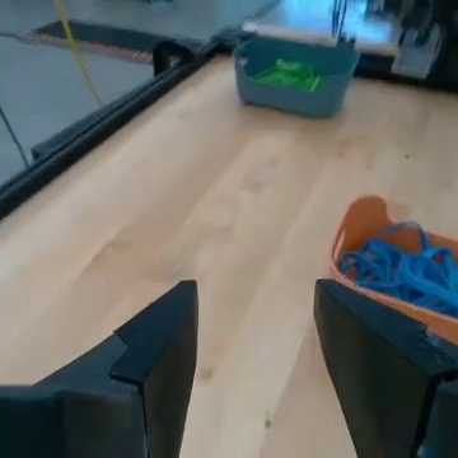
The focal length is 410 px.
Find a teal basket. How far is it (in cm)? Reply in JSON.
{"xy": [331, 61], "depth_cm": 56.0}
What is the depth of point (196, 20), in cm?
356.7
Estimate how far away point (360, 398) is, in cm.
8.0
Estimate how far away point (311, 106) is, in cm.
52.3
